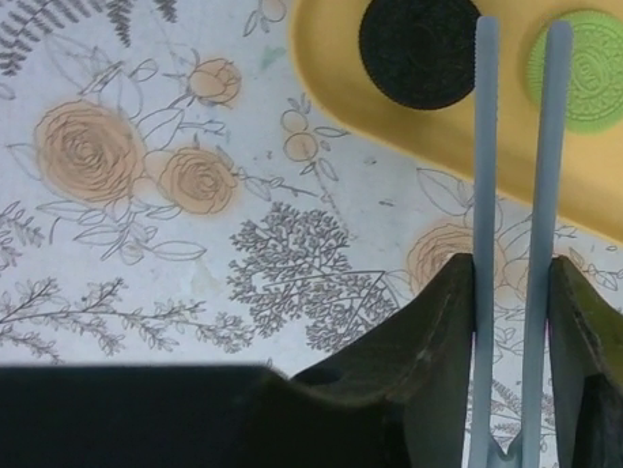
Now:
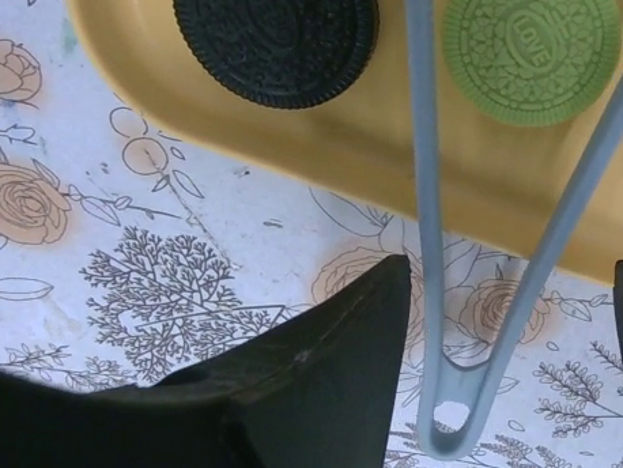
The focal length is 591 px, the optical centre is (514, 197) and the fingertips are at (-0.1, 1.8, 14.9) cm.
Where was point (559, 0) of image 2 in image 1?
[605, 46]
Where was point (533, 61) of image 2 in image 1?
[587, 87]
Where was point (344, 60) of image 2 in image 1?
[467, 78]
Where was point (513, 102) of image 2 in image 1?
[573, 114]
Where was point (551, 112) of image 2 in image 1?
[599, 121]
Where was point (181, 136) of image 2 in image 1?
[342, 127]
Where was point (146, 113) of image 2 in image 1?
[324, 108]
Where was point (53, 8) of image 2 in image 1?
[260, 39]
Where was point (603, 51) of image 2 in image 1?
out of view
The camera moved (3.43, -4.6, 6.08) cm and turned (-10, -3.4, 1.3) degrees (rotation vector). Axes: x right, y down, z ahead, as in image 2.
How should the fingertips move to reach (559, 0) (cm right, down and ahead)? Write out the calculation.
Match in image 1: (605, 46)
Lens distortion: small
Corrected for the turn = (605, 46) rotated by (10, 3.4, -1.3) degrees = (643, -75)
Parallax in x = 643 − 559 = 84 px
Pixels from centre = 643 − 514 = 129 px
Depth = (focal length × move right − pixels from centre × move ahead) / parallax = (591 × 3.43 − 129 × 6.08) / 84 = (2027.13 − 784.32) / 84 = 1242.81 / 84 = 14.8 cm
Right of the camera = (x − centre x) × depth / focal length = (559 − 514) × 14.8 / 591 = 1.1 cm
Down from the camera = (y − centre y) × depth / focal length = (0 − 197) × 14.8 / 591 = -4.9 cm
From the fingertips = (right, down, depth) − fingertips = (1.1, -4.9, 14.8) − (-0.1, 1.8, 14.9) = (1.2, -6.7, -0.1) cm
Between the fingers? no
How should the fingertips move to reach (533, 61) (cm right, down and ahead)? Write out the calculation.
Match in image 1: (587, 87)
Lens distortion: small
Corrected for the turn = (587, 87) rotated by (10, 3.4, -1.3) degrees = (624, -28)
Parallax in x = 624 − 533 = 91 px
Pixels from centre = 624 − 514 = 110 px
Depth = (focal length × move right − pixels from centre × move ahead) / parallax = (591 × 3.43 − 110 × 6.08) / 91 = (2027.13 − 668.8) / 91 = 1358.33 / 91 = 14.9 cm
Right of the camera = (x − centre x) × depth / focal length = (533 − 514) × 14.9 / 591 = 0.5 cm
Down from the camera = (y − centre y) × depth / focal length = (61 − 197) × 14.9 / 591 = -3.4 cm
From the fingertips = (right, down, depth) − fingertips = (0.5, -3.4, 14.9) − (-0.1, 1.8, 14.9) = (0.6, -5.2, 0.0) cm
Between the fingers? no
